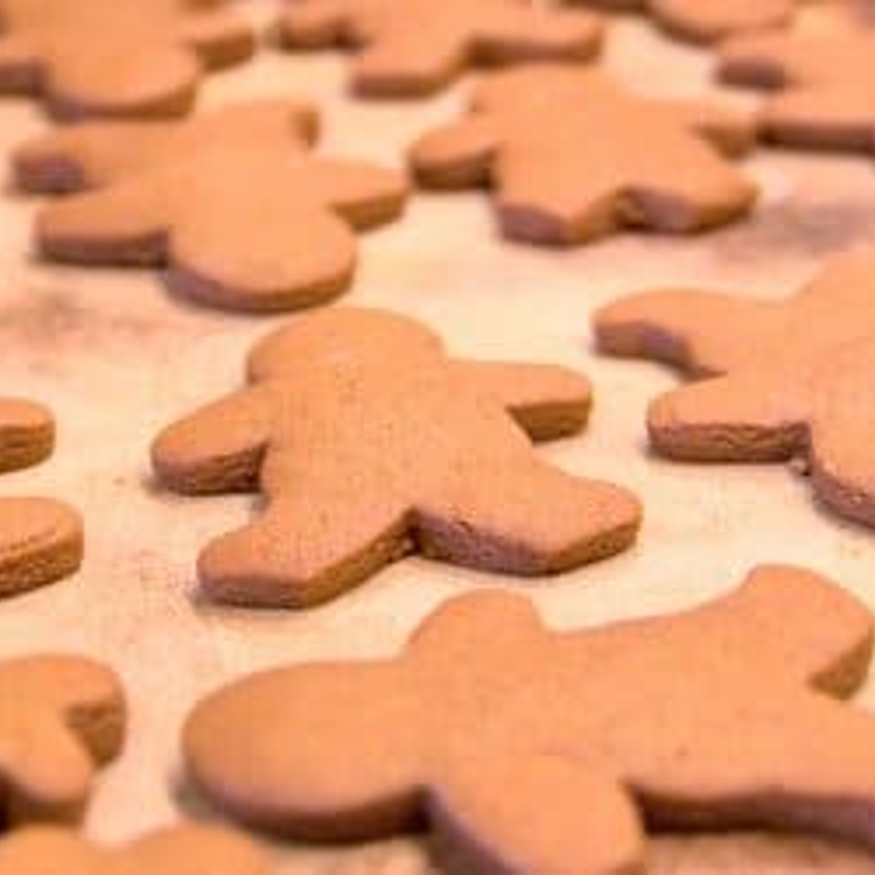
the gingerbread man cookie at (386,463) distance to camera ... 52.9 cm
